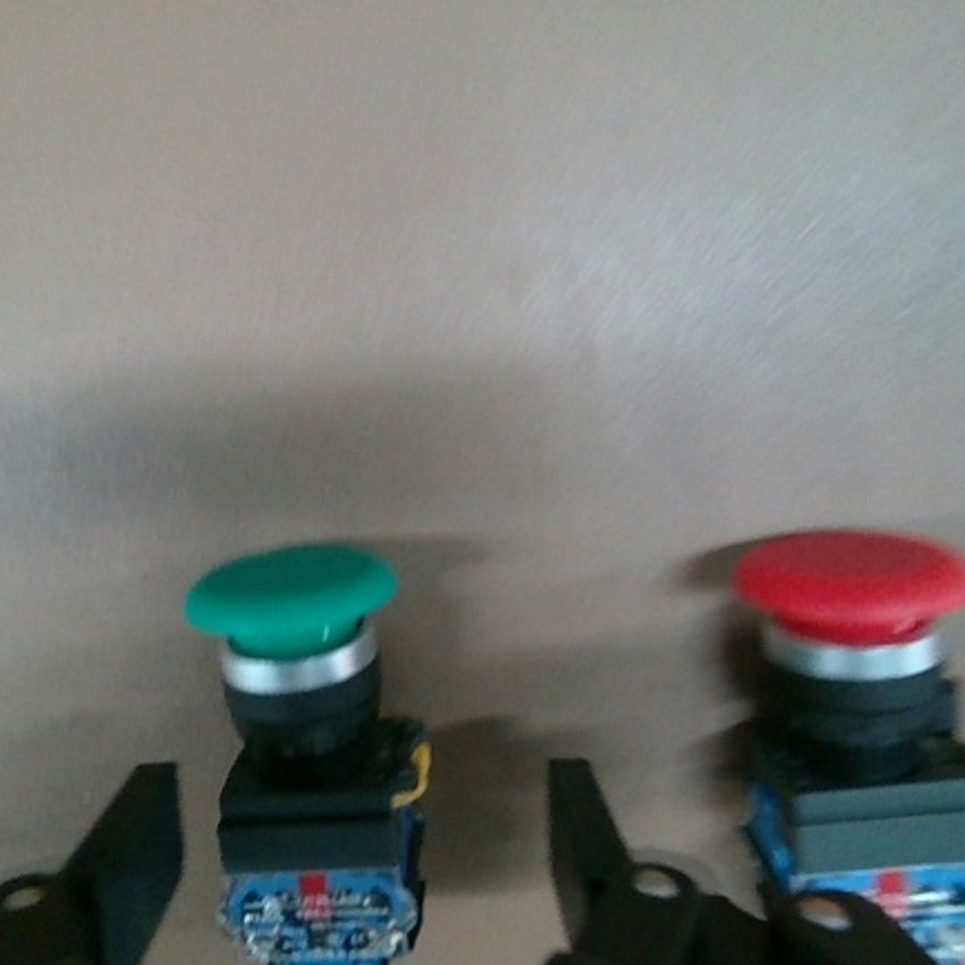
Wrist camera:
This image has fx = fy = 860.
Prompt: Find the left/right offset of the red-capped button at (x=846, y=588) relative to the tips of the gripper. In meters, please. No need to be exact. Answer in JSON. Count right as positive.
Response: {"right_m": 0.08}

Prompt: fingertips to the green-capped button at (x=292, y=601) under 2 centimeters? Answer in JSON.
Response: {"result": false}

